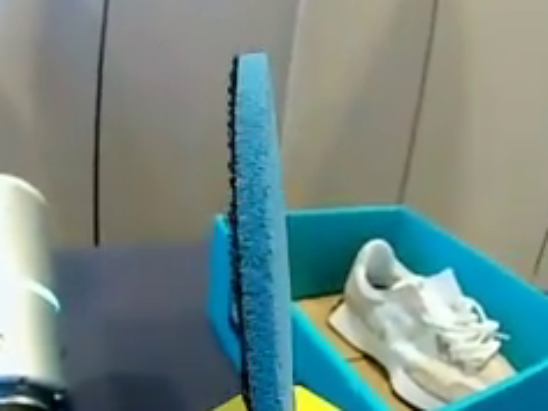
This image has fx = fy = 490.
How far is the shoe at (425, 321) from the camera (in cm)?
56.8
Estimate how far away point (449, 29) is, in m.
2.030
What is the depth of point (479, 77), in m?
2.071
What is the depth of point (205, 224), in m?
1.874
